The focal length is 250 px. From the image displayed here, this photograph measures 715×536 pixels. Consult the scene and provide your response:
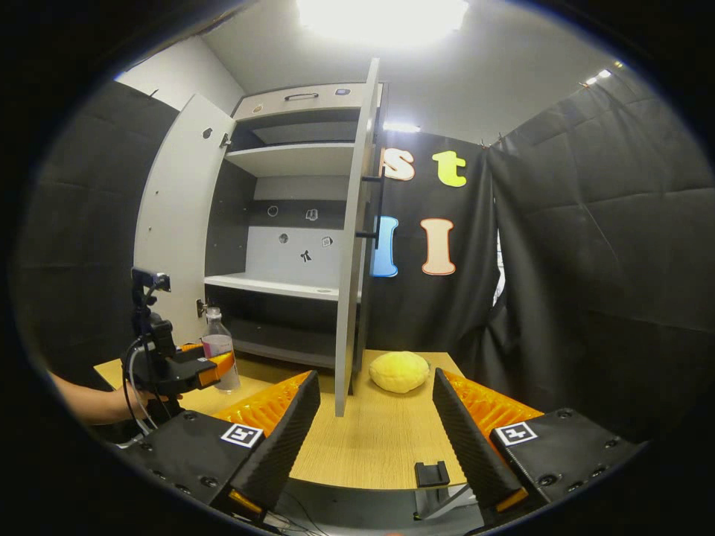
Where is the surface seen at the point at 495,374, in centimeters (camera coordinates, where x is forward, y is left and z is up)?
(49.5, -36.4, -32.2)

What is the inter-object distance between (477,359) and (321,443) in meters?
0.524

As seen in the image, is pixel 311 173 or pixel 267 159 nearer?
pixel 267 159

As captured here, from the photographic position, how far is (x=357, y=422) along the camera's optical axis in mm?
304

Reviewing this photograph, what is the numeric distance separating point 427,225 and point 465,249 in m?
0.132

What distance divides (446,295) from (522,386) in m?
0.350

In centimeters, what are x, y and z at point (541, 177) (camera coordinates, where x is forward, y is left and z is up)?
(40.4, -43.7, 25.4)

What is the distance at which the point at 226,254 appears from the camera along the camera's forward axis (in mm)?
416

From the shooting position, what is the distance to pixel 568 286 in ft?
1.119

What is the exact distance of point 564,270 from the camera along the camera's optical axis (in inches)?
13.91

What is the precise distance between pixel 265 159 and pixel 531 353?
0.743 meters

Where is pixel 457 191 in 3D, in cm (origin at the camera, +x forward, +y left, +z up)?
(62.8, -29.4, 26.1)

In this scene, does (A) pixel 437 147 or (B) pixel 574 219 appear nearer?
(B) pixel 574 219

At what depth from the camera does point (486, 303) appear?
23.72 inches

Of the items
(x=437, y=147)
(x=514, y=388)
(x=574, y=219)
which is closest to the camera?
(x=574, y=219)

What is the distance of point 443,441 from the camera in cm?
24.8

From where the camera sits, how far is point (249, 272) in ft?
1.562

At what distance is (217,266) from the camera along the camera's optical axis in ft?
1.315

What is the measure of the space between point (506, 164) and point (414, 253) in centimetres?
43.1

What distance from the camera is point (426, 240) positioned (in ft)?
1.993

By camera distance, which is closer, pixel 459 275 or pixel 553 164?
pixel 553 164

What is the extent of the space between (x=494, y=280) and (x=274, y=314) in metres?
0.600

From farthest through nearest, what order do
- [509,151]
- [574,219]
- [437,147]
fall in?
[437,147]
[509,151]
[574,219]
